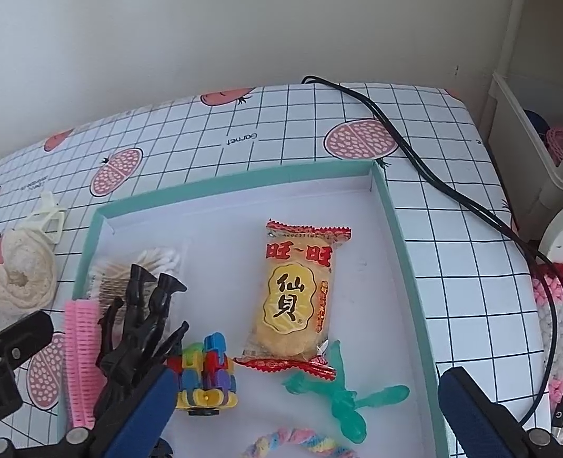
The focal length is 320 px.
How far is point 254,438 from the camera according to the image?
155 millimetres

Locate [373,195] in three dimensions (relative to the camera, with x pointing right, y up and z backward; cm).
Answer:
(6.8, 2.6, -23.5)

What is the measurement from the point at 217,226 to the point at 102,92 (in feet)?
1.327

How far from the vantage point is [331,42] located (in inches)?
14.74

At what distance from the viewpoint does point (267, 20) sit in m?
0.359

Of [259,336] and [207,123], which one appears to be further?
[207,123]

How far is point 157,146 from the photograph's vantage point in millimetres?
330

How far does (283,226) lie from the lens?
0.222 m

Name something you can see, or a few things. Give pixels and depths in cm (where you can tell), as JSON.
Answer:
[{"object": "colourful block toy", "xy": [205, 377], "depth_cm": 14.9}, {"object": "black cable", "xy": [451, 190]}, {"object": "rice cracker packet", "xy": [294, 298], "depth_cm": 17.2}, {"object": "green toy", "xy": [344, 400], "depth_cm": 14.9}]

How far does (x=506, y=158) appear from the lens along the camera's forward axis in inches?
13.40

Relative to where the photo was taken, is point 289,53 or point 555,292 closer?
point 555,292

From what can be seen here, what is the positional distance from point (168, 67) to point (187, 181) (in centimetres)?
25.5

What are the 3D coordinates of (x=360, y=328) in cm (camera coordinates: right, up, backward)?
(4.7, -5.9, -18.4)

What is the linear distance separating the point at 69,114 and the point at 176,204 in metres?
0.436

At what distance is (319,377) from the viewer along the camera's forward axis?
0.514 feet

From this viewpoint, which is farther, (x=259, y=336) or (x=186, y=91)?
(x=186, y=91)

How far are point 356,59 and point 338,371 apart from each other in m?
0.390

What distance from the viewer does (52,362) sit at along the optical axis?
0.202 meters
